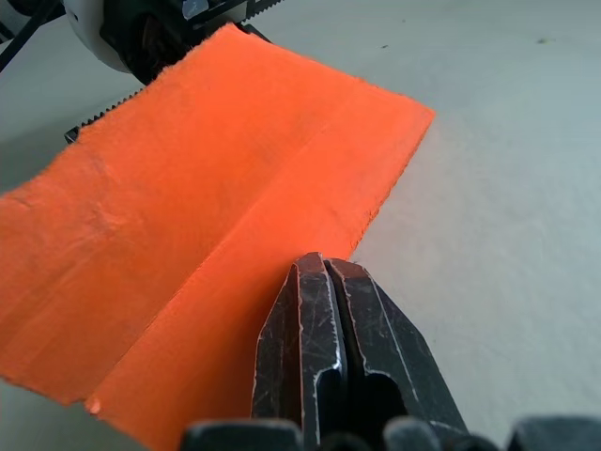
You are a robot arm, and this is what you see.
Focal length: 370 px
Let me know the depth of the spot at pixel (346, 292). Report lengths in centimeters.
7.4 cm
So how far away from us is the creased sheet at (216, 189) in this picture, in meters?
0.113 m
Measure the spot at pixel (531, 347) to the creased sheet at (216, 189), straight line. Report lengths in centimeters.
9.3 cm
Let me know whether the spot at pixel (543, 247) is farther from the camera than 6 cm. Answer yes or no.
yes
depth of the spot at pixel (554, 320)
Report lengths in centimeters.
8.8 cm
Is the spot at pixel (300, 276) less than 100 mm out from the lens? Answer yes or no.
yes
